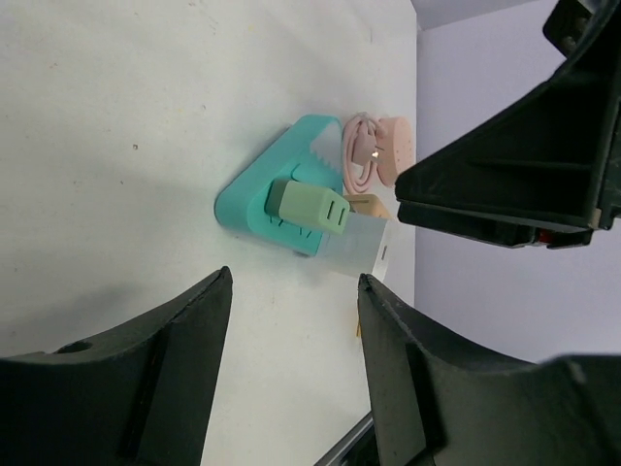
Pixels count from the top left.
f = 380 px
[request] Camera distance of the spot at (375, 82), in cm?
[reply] around 54.0 centimeters
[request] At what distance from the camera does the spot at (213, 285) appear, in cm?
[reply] around 12.4 centimeters
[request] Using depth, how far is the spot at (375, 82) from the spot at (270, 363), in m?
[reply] around 0.412 meters
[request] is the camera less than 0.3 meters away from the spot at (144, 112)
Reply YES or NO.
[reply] YES
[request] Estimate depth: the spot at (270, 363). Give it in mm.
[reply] around 326 millimeters
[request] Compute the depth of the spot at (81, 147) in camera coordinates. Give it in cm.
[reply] around 18.8 centimeters
